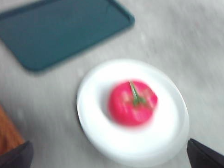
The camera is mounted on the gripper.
gripper axis vs the tomato at (x=134, y=102): inside 1.1 in?
no

gripper axis vs the plate at (x=99, y=123): inside 2 in?
no

How much farther forward along the gripper's pointing direction is the tomato at (x=134, y=102) than the fingertips? A rough figure will do.
7 in

What forward advance puts the fingertips level with the plate at (x=99, y=123)? A rough figure will do.
8 in

